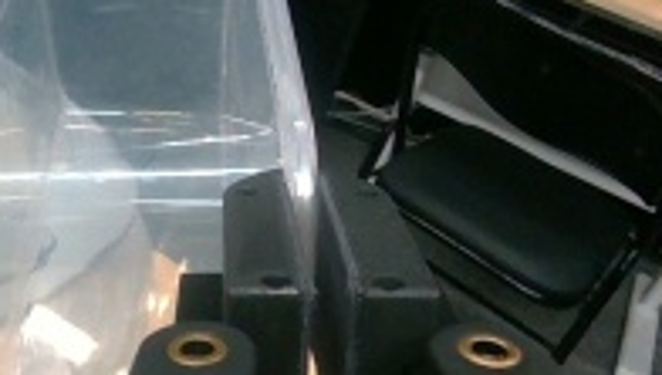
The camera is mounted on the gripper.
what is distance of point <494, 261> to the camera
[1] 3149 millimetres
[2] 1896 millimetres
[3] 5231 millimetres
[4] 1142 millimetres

[4] 1142 millimetres

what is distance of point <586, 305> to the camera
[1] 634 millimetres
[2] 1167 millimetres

[2] 1167 millimetres

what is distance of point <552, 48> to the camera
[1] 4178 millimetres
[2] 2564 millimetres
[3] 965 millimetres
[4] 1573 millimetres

[3] 965 millimetres

